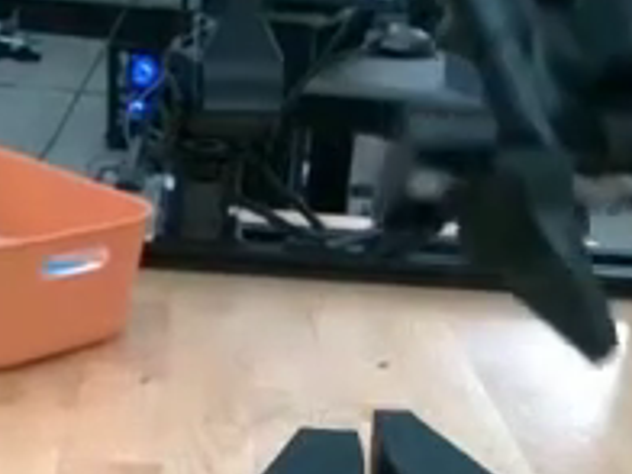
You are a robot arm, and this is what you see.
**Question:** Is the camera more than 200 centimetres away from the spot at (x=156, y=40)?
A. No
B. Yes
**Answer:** A.

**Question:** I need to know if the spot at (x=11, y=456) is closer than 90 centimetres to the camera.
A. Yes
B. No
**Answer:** A.

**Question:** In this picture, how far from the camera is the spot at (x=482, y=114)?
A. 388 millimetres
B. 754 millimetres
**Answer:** A.

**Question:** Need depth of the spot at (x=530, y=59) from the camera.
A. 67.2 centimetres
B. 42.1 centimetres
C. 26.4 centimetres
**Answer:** B.

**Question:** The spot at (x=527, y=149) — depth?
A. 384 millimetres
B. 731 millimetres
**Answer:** A.

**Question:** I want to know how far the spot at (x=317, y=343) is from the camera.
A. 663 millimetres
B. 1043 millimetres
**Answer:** A.

